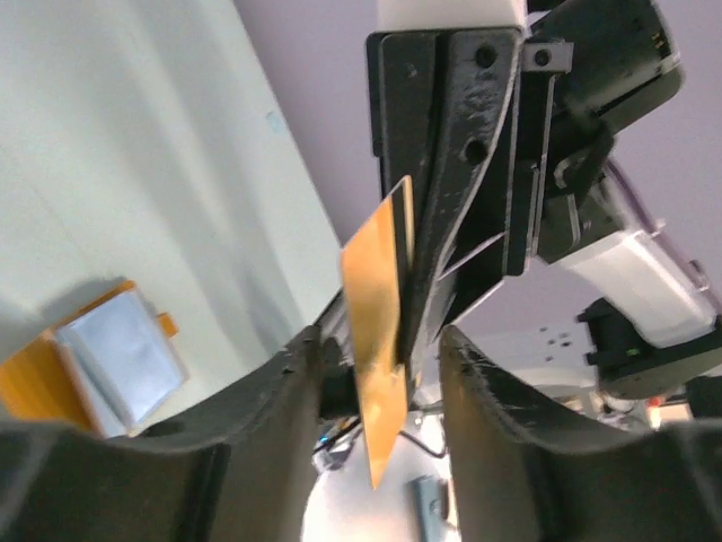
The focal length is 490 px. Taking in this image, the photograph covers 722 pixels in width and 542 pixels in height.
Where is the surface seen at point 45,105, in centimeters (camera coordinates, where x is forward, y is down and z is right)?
(40.1, -13.4, -25.4)

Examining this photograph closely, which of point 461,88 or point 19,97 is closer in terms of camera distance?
point 461,88

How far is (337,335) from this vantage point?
71.5 centimetres

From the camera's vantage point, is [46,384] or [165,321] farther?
[165,321]

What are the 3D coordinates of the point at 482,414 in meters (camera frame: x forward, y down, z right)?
(0.104, 0.031, 0.026)

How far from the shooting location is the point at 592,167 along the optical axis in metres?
0.26

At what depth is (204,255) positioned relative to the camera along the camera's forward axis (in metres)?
0.52

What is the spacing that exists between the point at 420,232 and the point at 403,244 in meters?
0.01

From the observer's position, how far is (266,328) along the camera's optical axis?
1.912 ft

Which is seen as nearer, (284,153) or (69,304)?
(69,304)

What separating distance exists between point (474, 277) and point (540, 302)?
66.4cm

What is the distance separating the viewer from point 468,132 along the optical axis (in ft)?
0.56

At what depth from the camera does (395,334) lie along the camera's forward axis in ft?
0.51

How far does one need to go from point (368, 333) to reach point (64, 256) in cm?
34.1

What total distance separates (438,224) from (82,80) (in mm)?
417

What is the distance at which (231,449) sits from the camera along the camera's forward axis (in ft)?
0.27

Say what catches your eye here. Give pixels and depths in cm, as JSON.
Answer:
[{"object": "thin orange card", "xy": [376, 298], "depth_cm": 13.4}]

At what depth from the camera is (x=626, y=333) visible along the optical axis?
451 mm
